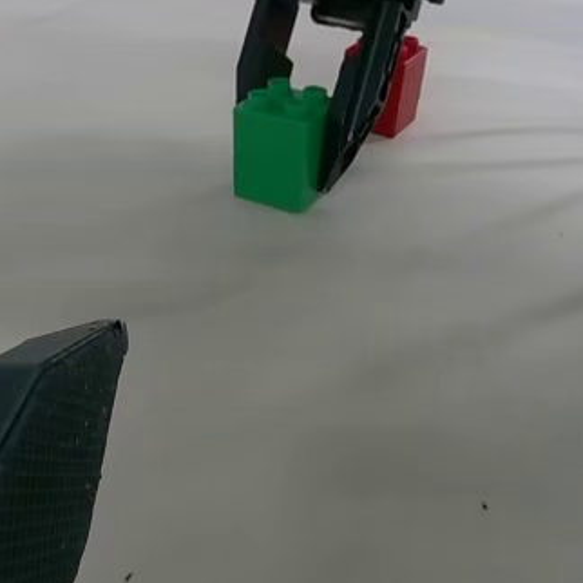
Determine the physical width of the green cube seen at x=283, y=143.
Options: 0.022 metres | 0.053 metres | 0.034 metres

0.034 metres

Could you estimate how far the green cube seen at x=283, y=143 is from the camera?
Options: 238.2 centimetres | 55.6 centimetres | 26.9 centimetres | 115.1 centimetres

26.9 centimetres

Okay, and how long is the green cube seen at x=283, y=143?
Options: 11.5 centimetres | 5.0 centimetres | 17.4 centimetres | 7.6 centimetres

5.0 centimetres

